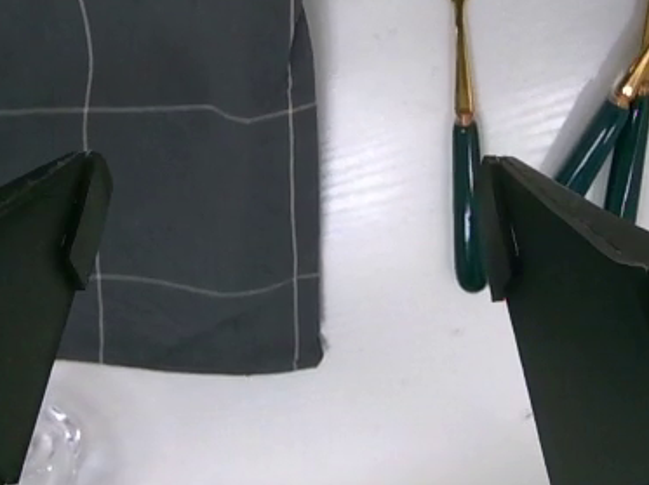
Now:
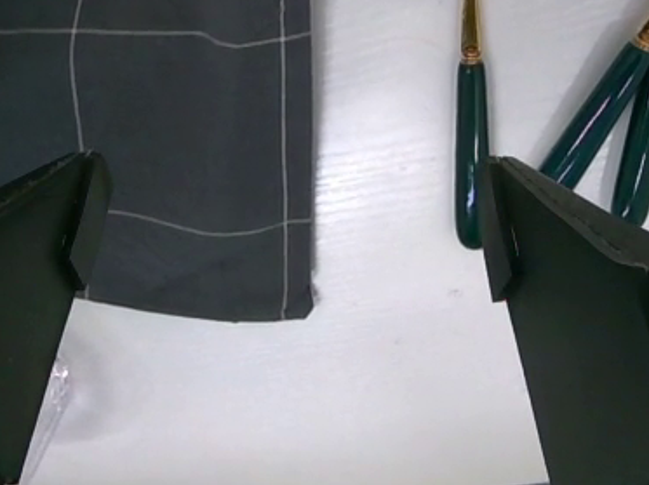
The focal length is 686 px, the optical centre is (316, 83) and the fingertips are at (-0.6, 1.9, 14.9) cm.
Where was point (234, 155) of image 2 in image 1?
[245, 219]
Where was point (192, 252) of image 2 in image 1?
[205, 312]
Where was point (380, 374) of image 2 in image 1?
[387, 414]
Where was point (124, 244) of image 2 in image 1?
[137, 308]
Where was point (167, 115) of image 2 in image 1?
[179, 185]
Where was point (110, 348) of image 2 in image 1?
[124, 408]
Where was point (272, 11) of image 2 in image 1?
[280, 86]
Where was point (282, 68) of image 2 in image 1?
[291, 137]
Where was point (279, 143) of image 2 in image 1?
[288, 205]
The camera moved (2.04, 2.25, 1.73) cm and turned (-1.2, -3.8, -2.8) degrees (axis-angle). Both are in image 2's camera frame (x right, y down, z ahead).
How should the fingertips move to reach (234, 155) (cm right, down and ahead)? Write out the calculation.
In image 1: (245, 219)
Lens distortion: small
Corrected for the turn = (245, 219) rotated by (1.2, 3.8, 2.8) degrees = (285, 201)
Parallax in x = 285 − 234 = 51 px
Pixels from centre = 285 − 316 = -31 px
Depth = (focal length × move right − pixels from centre × move ahead) / parallax = (686 × 2.04 − (-31) × 1.73) / 51 = (1399.44 − (-53.63)) / 51 = 1453.07 / 51 = 28.5 cm
Right of the camera = (x − centre x) × depth / focal length = (234 − 316) × 28.5 / 686 = -3.4 cm
Down from the camera = (y − centre y) × depth / focal length = (155 − 83) × 28.5 / 686 = 3.0 cm
Offset = (right, down, depth) − fingertips = (-3.4, 3.0, 28.5) − (-0.6, 1.9, 14.9) = (-2.8, 1.1, 13.6) cm
Between the fingers? no
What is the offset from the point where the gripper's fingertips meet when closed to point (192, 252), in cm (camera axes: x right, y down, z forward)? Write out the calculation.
In image 1: (205, 312)
Lens distortion: small
Corrected for the turn = (205, 312) rotated by (1.2, 3.8, 2.8) degrees = (241, 290)
Parallax in x = 241 − 192 = 49 px
Pixels from centre = 241 − 316 = -75 px
Depth = (focal length × move right − pixels from centre × move ahead) / parallax = (686 × 2.04 − (-75) × 1.73) / 49 = (1399.44 − (-129.75)) / 49 = 1529.19 / 49 = 31.2 cm
Right of the camera = (x − centre x) × depth / focal length = (192 − 316) × 31.2 / 686 = -5.6 cm
Down from the camera = (y − centre y) × depth / focal length = (252 − 83) × 31.2 / 686 = 7.7 cm
Offset = (right, down, depth) − fingertips = (-5.6, 7.7, 31.2) − (-0.6, 1.9, 14.9) = (-5.0, 5.8, 16.3) cm
Between the fingers? no
